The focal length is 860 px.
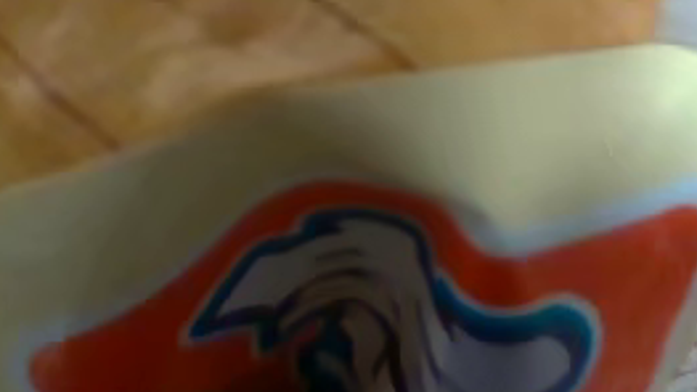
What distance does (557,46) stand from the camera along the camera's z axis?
4.9cm

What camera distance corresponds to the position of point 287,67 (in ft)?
0.16

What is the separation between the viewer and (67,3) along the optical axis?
49 mm

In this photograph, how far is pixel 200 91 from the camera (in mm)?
49

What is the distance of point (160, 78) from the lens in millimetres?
49

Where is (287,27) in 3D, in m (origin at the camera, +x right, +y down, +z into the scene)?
(-0.003, -0.010, 0.049)

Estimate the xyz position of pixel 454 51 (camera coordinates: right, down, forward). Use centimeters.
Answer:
(0.6, -0.8, 4.9)

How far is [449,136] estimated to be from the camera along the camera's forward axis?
0.05 metres

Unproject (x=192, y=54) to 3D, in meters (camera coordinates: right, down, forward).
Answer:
(-0.009, -0.008, 0.049)

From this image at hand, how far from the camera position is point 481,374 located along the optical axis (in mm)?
57

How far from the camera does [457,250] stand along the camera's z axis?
0.174 feet

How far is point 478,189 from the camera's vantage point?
5.1 cm
